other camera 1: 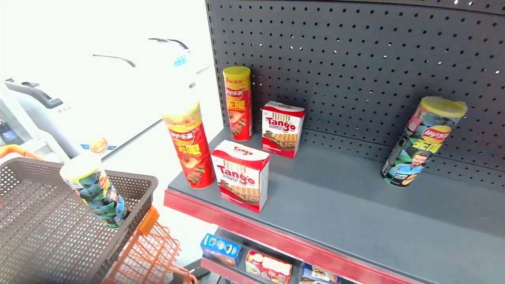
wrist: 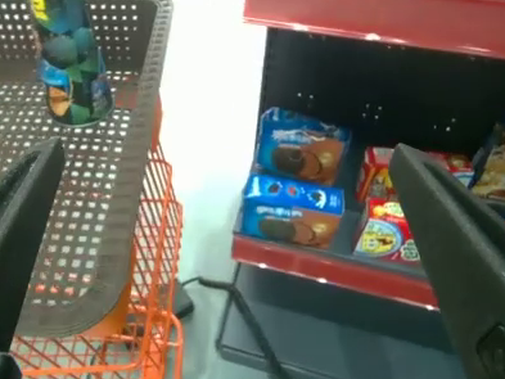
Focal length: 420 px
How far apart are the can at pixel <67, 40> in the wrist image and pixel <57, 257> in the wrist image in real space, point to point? 18.0 cm
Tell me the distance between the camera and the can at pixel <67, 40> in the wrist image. 33.0 cm
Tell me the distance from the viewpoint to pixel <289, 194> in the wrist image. 60.2 cm
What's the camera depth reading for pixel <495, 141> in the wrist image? 63.3 cm
